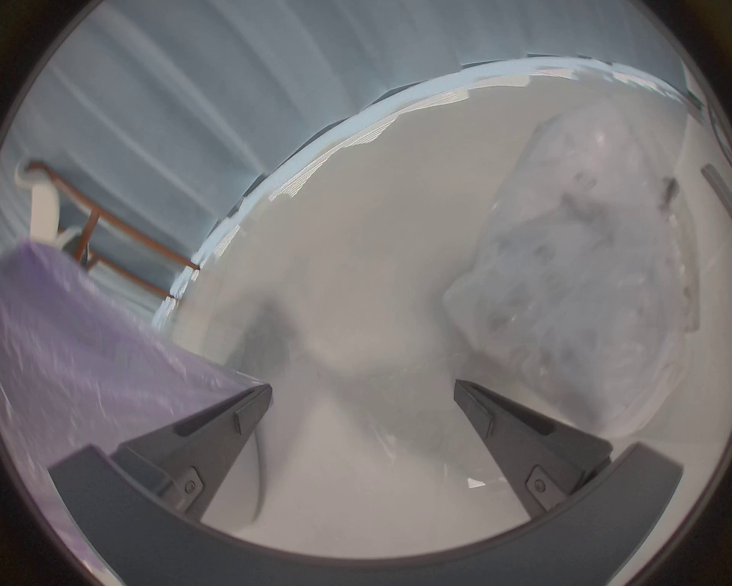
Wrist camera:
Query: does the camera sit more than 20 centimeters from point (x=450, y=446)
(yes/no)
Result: no
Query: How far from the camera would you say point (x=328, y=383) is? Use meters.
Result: Maybe 0.129 meters.
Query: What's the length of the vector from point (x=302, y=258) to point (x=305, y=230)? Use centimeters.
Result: They're about 4.8 centimeters apart.
